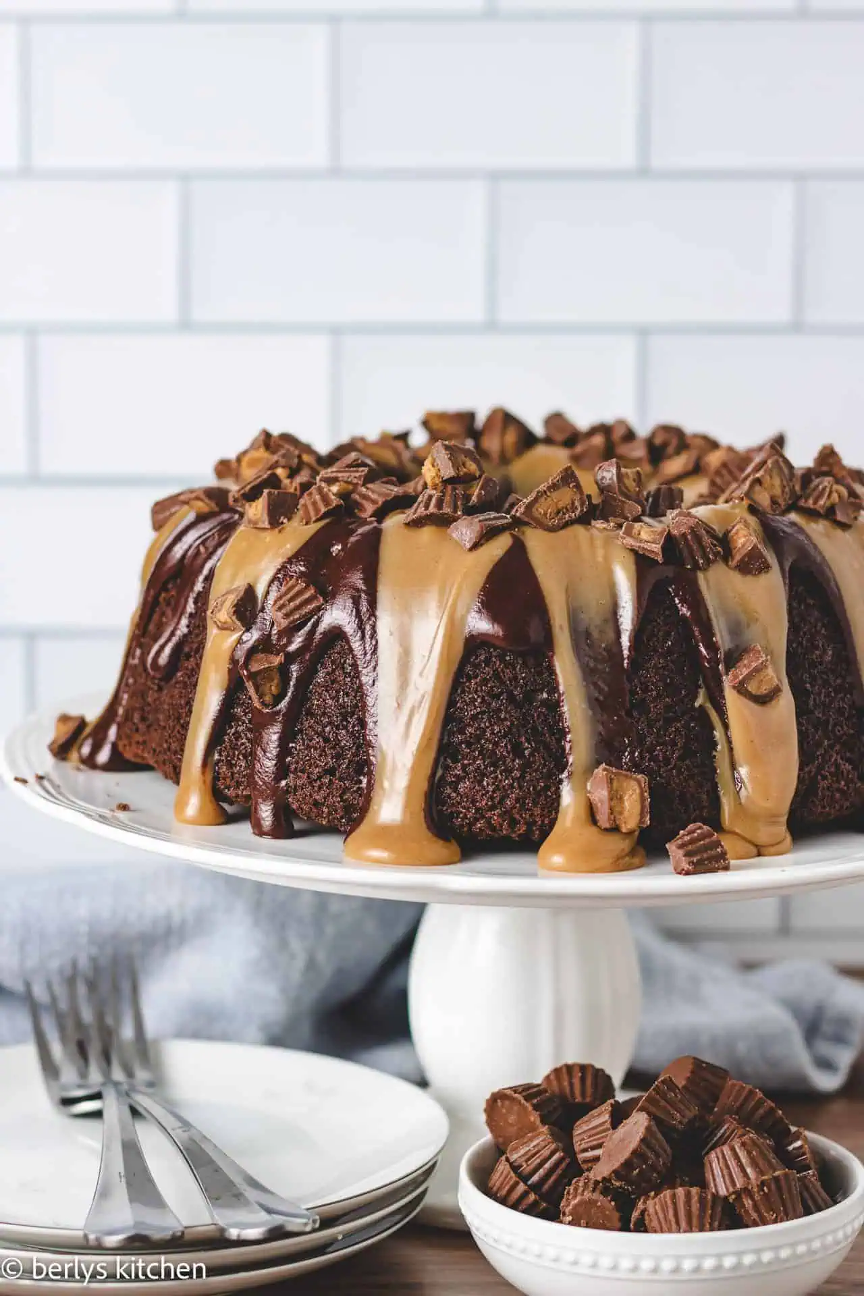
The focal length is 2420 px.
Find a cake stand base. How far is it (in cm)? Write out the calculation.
Location: (514, 1008)
Opposite edges: (424, 1218), (592, 910)
Size in the image = sqrt((592 - 424)**2 + (1218 - 910)**2) = 351 px
True size ~ 11.5 cm
Distance from the camera = focal length * true size / size in the image = 2420 * 11.5 / 351 = 79.3 cm
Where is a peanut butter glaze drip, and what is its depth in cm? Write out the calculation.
Location: (417, 683)
Opposite edges: (394, 862), (435, 528)
Size in the image = sqrt((435 - 394)**2 + (862 - 528)**2) = 337 px
True size ~ 9.7 cm
Distance from the camera = focal length * true size / size in the image = 2420 * 9.7 / 337 = 69.7 cm
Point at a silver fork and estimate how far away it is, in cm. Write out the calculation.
Location: (197, 1150)
Opposite edges: (29, 994), (272, 1235)
Size in the image = sqrt((272 - 29)**2 + (1235 - 994)**2) = 342 px
True size ~ 9.8 cm
Distance from the camera = focal length * true size / size in the image = 2420 * 9.8 / 342 = 69.3 cm
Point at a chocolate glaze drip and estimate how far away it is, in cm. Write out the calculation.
Location: (304, 653)
Opposite edges: (262, 835), (352, 524)
Size in the image = sqrt((352 - 262)**2 + (835 - 524)**2) = 324 px
True size ~ 9.6 cm
Distance from the camera = focal length * true size / size in the image = 2420 * 9.6 / 324 = 71.7 cm
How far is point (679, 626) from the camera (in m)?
0.707
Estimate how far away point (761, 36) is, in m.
1.015
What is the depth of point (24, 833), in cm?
108.0
